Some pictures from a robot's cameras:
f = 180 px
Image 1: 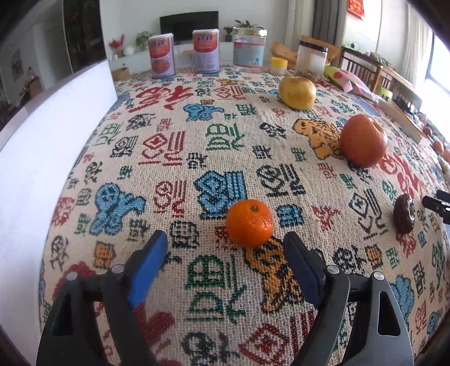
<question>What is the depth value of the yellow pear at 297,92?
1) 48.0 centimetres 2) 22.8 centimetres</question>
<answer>2</answer>
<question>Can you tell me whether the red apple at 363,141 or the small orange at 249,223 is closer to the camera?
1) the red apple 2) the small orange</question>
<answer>2</answer>
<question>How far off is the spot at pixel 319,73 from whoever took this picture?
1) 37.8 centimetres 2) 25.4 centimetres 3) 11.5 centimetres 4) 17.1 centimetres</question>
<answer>1</answer>
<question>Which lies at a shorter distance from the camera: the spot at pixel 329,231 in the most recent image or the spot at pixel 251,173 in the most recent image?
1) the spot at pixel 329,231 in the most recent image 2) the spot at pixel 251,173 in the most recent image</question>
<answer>1</answer>
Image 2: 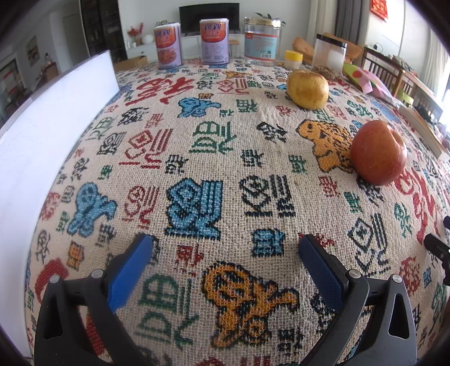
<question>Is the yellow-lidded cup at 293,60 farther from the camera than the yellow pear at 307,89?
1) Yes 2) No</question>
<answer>1</answer>
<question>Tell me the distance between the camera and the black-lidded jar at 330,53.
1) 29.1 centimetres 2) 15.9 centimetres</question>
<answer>1</answer>
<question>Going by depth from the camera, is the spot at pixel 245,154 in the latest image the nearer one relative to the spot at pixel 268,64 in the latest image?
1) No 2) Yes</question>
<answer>2</answer>
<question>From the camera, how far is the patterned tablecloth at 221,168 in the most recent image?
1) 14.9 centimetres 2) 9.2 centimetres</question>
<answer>1</answer>
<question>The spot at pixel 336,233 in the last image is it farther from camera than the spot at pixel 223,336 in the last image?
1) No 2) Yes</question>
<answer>2</answer>
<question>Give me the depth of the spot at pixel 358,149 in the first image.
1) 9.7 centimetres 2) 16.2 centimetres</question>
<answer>2</answer>
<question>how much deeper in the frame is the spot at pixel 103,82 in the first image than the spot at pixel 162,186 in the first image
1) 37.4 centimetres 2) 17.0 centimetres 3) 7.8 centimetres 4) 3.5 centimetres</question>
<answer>3</answer>
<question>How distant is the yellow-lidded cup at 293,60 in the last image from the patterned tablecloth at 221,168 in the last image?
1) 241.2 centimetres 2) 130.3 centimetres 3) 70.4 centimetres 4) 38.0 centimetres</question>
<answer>4</answer>
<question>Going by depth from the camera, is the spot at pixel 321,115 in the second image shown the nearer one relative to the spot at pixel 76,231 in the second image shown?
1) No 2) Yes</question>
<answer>1</answer>
